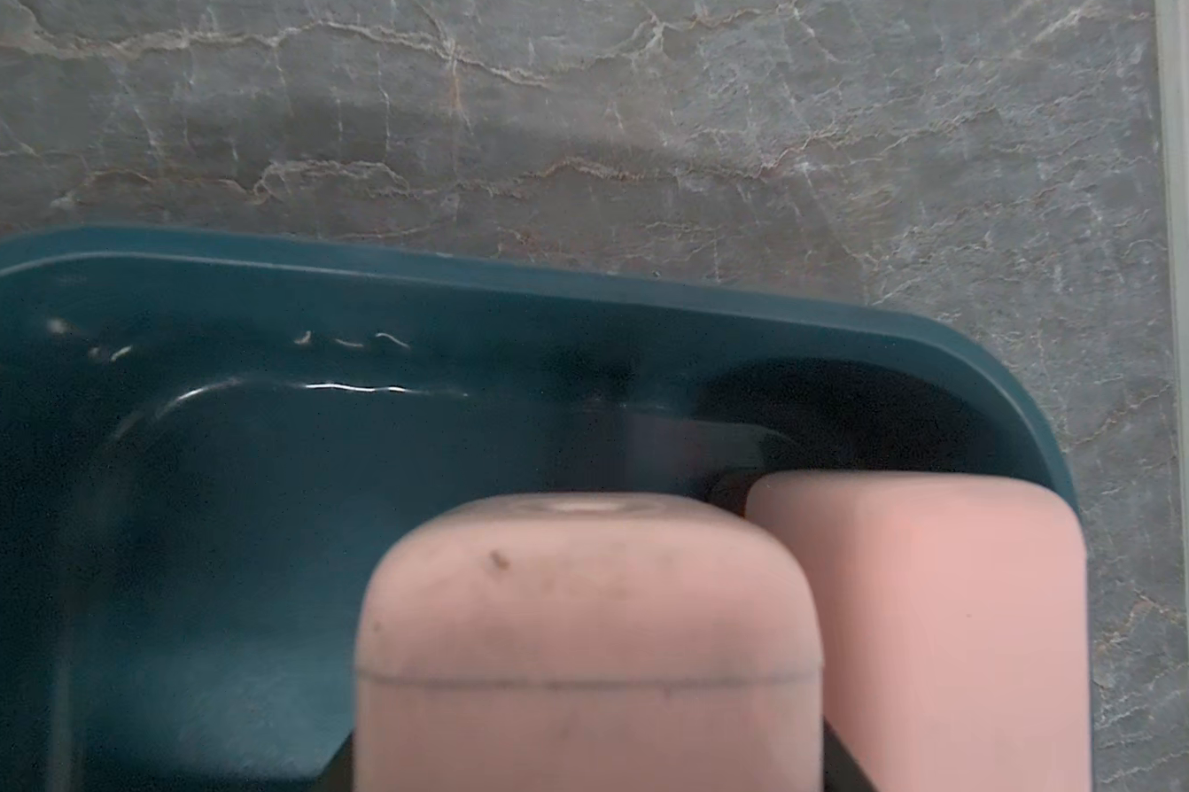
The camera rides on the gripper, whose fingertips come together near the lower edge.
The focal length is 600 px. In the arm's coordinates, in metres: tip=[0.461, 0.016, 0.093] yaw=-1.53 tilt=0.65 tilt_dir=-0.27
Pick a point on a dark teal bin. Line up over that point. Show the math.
Dark teal bin: pixel (87, 479)
Going straight down, the gripper lands at: (589, 745)
Gap right in the picture ≈ -0.111 m
Gap up in the picture ≈ 0.040 m
Picture right, in the arm's axes = (cos(yaw), sin(yaw)) = (cos(-1.53), sin(-1.53)) = (0.041, -0.999)
Picture up, in the arm's axes = (-sin(yaw), cos(yaw)) = (0.999, 0.041)
Move = gap right · picture right + gap up · picture up = -0.111 · (0.041, -0.999) + 0.040 · (0.999, 0.041) = (0.035, 0.113) m
New position = tip + move = (0.461, 0.016) + (0.035, 0.113) = (0.496, 0.129) m
Length of the move = √(0.035² + 0.113²) = 0.118 m
Lined up to begin with (within 0.02 m)? 0.118 ≥ 0.02, so no
